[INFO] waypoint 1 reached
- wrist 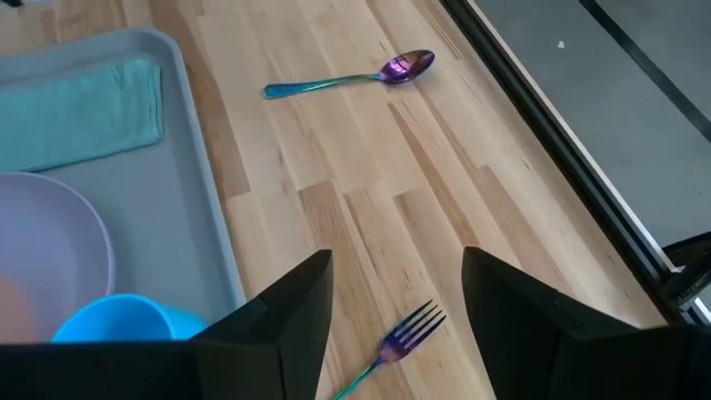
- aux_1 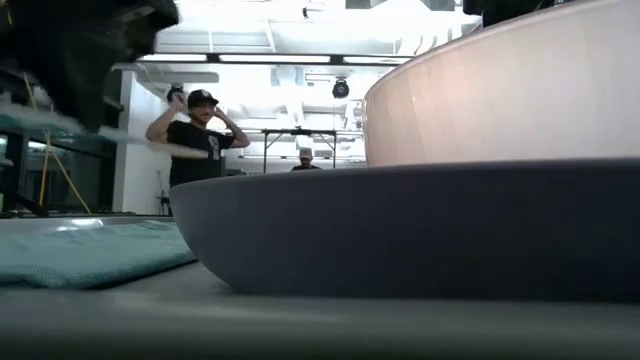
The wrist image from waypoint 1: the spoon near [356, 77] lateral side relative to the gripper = left
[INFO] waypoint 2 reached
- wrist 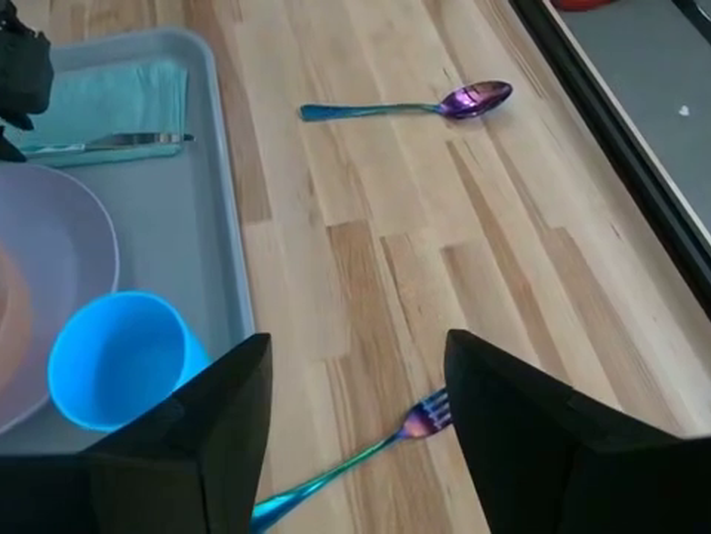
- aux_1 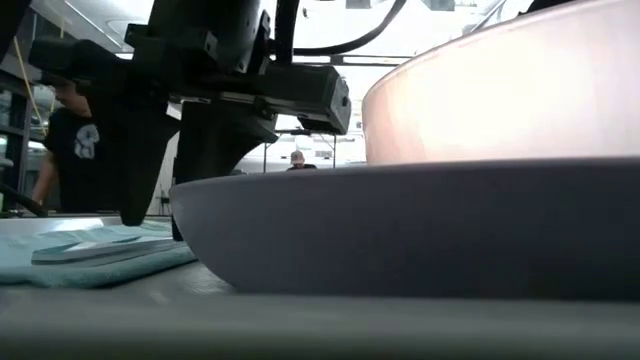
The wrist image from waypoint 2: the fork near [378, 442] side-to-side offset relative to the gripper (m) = 0.038 right
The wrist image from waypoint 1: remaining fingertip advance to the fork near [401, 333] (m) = 0.169
